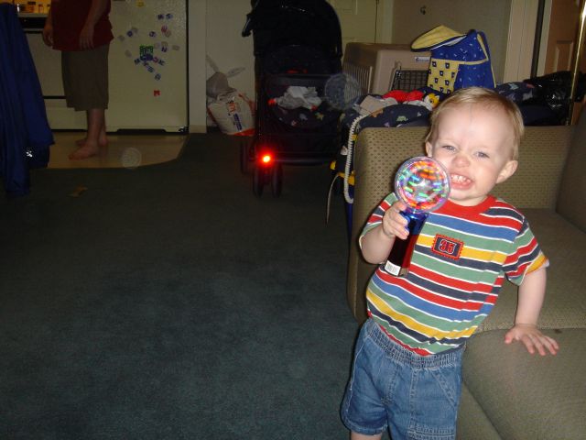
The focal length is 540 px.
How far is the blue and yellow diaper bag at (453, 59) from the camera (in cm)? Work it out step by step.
Opposite edges: (411, 48), (489, 49)
Physical size ≈ 28.5 cm
Apparent size = √((489 − 411)² + (49 − 48)²) = 78 px
Depth = focal length × physical size / apparent size = 540 × 28.5 / 78 = 197.3 cm
